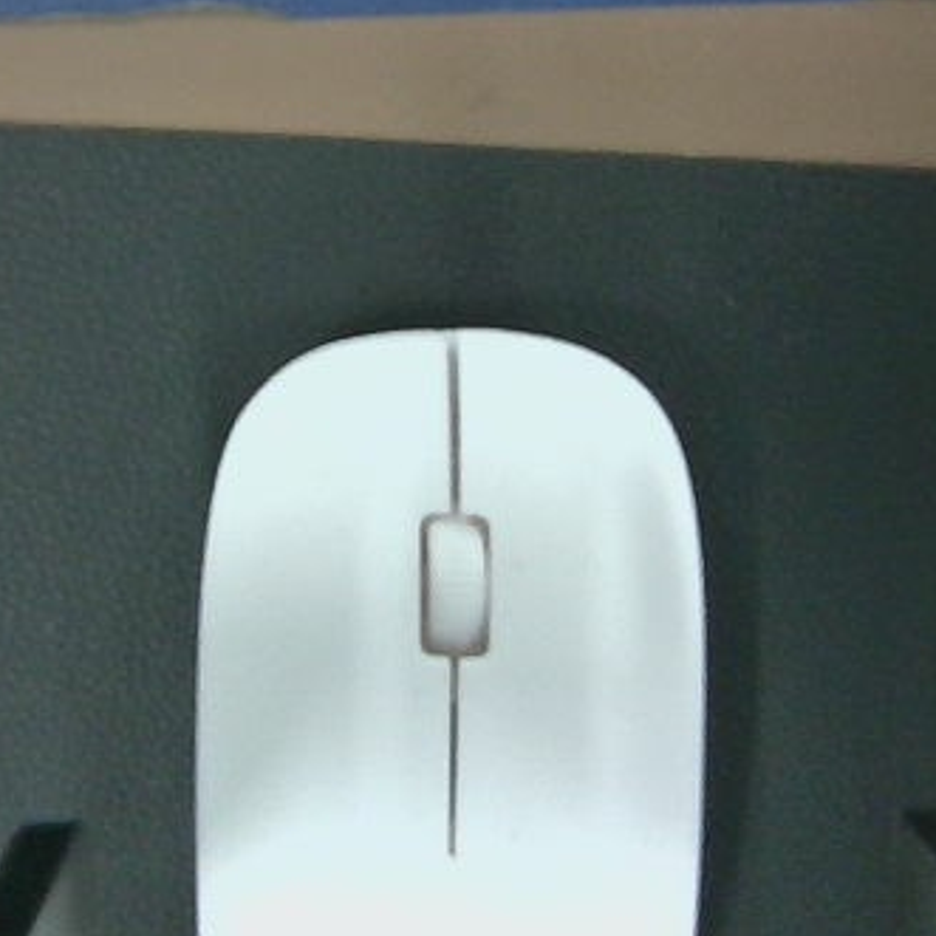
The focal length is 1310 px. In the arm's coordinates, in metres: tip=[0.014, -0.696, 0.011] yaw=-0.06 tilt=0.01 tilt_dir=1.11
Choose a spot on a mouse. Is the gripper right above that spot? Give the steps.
Mouse: pixel (448, 668)
Going straight down, the gripper lands at: (481, 855)
Gap right in the image ~ -0.005 m
Gap up in the image ~ 0.026 m
Image right, in the arm's axes = (cos(yaw), sin(yaw)) = (cos(-0.06), sin(-0.06)) = (0.998, -0.060)
Image up, in the arm's axes = (-sin(yaw), cos(yaw)) = (0.060, 0.998)
Move = gap right * image right + gap up * image up = -0.005 * (0.998, -0.060) + 0.026 * (0.060, 0.998) = (-0.003, 0.026) m
New position = tip + move = (0.014, -0.696) + (-0.003, 0.026) = (0.011, -0.670) m
Length of the move = sqrt((-0.003)**2 + 0.026**2) = 0.026 m
Lined up (within 0.02 m)? 0.026 >= 0.02, so no
